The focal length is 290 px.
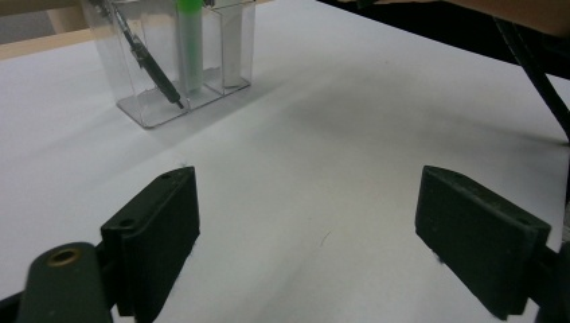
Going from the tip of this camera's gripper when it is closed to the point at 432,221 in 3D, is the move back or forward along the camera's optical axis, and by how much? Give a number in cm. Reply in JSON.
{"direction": "back", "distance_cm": 2.1}

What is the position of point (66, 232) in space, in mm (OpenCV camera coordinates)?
(-130, 42, 173)

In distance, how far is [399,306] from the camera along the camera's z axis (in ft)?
0.533

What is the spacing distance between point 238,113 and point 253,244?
14.1 centimetres

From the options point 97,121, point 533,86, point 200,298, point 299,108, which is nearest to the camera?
point 200,298

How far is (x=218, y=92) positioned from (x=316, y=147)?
11.2 centimetres

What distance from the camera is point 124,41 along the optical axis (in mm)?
198

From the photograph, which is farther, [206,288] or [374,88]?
[374,88]

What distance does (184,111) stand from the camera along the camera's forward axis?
0.875 ft

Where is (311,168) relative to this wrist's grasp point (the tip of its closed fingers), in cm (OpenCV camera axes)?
(1.2, -0.2, 12.3)

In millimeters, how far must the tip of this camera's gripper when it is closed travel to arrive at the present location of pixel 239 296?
85

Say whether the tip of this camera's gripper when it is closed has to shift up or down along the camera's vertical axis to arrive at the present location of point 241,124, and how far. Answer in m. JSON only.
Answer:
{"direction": "up", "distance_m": 0.042}

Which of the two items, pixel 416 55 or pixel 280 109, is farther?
pixel 416 55

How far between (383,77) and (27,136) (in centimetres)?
37.0

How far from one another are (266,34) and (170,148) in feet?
0.920

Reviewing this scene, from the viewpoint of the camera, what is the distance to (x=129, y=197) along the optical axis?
0.197m

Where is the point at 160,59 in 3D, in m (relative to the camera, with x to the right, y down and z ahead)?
(-0.095, -0.078, 0.222)

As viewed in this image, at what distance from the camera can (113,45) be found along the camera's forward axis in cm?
20.8

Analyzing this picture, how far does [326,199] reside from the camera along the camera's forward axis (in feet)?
0.701

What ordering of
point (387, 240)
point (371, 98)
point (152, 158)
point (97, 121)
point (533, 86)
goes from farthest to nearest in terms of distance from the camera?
point (533, 86), point (371, 98), point (97, 121), point (152, 158), point (387, 240)

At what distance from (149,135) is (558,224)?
1.083 ft

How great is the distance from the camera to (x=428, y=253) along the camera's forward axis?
0.622ft

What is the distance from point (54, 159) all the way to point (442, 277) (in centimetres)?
27.9

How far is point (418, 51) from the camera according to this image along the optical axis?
0.451 m

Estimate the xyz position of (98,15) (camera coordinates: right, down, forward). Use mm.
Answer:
(-130, -102, 202)

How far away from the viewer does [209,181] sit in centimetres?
21.5

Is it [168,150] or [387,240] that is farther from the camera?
[168,150]
